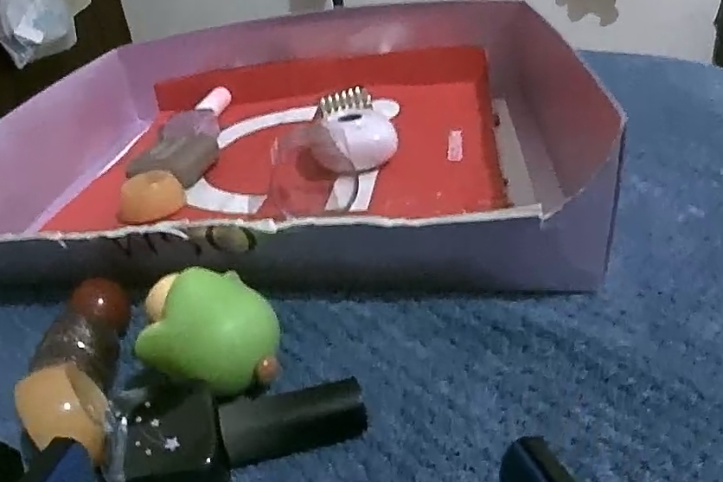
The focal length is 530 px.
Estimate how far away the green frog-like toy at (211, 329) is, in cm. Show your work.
Physical size ≈ 3.7 cm
Edges: (198, 382), (226, 272)
Size in pixels = sqrt((226 - 198)^2 + (382 - 272)^2) = 114 px
Distance = focal length * physical size / size in pixels = 530 * 3.7 / 114 = 17.2 cm
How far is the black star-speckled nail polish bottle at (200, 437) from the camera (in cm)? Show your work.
Physical size ≈ 7.5 cm
Edges: (109, 454), (365, 409)
Size in pixels = sqrt((365 - 109)^2 + (454 - 409)^2) = 260 px
Distance = focal length * physical size / size in pixels = 530 * 7.5 / 260 = 15.3 cm
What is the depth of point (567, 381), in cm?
15.0
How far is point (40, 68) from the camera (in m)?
1.122
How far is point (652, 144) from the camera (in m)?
0.254
